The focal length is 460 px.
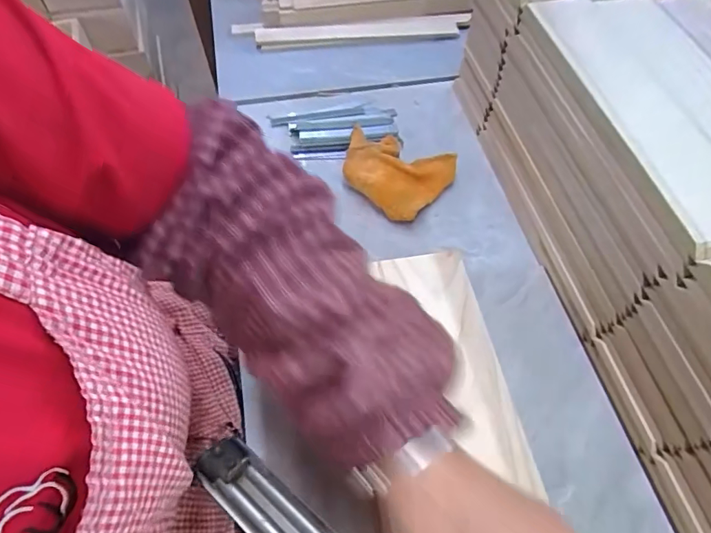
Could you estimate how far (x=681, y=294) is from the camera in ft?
0.96

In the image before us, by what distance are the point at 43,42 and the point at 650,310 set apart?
378 mm

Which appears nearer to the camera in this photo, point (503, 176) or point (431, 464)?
point (431, 464)

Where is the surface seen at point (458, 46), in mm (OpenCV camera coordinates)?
(148, -312, 683)

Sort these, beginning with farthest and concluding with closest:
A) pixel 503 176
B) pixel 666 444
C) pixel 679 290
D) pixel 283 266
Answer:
pixel 503 176, pixel 666 444, pixel 679 290, pixel 283 266

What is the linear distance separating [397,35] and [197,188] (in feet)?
1.78

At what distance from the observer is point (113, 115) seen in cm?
21.2

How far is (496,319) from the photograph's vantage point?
424 mm

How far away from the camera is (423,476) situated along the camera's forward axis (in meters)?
0.19

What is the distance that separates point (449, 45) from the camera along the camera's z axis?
68.5cm

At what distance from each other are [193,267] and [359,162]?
0.950 feet

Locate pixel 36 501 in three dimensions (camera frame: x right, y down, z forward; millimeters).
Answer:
(-107, 79, 152)

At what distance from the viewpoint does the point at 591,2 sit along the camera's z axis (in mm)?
436

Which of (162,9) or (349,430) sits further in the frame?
(162,9)

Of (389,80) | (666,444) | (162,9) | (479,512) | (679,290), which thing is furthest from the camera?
(162,9)

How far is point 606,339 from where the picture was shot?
1.247ft

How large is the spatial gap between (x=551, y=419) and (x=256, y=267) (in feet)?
0.90

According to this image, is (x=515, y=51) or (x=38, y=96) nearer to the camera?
(x=38, y=96)

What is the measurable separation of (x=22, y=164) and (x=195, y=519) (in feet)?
0.74

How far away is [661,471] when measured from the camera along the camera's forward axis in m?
0.34

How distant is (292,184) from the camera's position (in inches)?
9.97

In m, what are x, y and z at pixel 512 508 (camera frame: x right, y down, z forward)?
(0.066, 0.101, 0.186)

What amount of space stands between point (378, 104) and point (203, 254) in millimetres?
428
